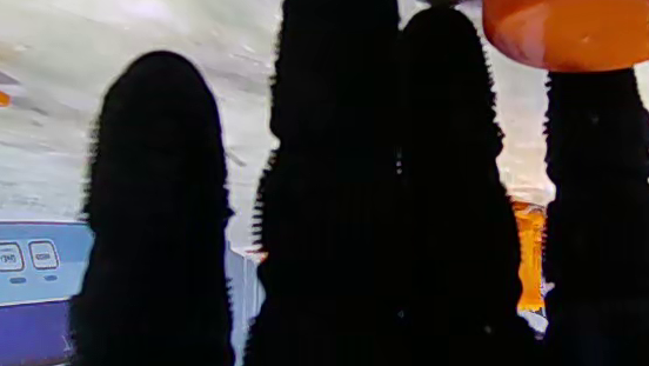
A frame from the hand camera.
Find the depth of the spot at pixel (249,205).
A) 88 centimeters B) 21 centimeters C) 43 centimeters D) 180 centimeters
C

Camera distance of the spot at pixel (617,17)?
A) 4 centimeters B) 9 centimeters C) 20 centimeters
B

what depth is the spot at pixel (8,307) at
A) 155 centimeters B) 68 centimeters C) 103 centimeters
B

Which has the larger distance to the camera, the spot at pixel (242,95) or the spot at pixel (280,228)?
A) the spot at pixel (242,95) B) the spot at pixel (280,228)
A

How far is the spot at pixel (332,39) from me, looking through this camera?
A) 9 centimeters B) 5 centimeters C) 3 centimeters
A

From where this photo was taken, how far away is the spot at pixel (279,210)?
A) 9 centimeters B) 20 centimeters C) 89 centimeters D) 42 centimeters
A

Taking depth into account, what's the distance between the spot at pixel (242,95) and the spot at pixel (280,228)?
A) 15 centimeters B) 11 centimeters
B

